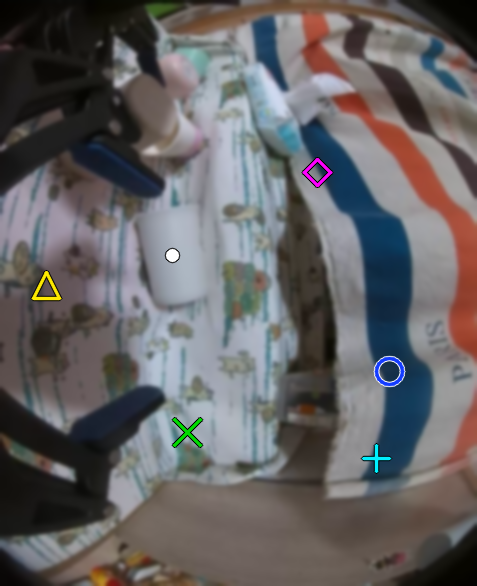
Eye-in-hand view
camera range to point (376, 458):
167 mm
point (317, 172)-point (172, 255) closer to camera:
point (172, 255)
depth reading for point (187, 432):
310 mm
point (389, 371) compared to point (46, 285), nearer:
point (46, 285)
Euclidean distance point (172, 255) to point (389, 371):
282 mm
